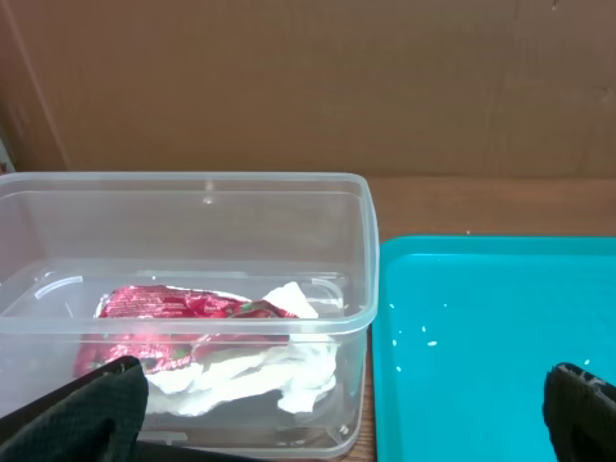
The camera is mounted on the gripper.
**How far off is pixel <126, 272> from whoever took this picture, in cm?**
~42 centimetres

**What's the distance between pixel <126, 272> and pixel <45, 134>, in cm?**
~37 centimetres

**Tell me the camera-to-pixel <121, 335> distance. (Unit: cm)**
~23 centimetres

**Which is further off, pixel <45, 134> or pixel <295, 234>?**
pixel <45, 134>

